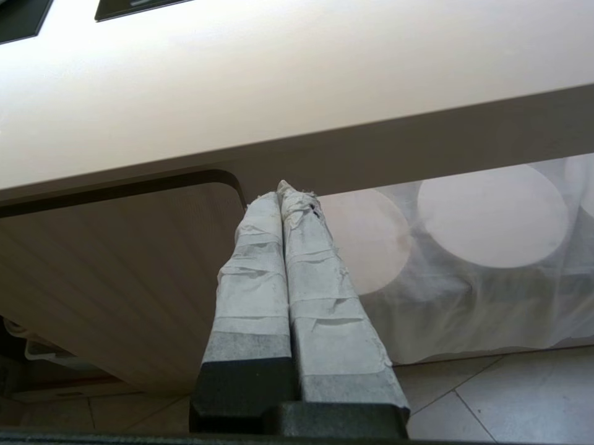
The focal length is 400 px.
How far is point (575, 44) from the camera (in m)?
0.32
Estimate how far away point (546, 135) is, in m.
0.35
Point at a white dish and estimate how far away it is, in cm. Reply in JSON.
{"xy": [492, 211], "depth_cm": 70.1}
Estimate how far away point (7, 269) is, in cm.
45.9
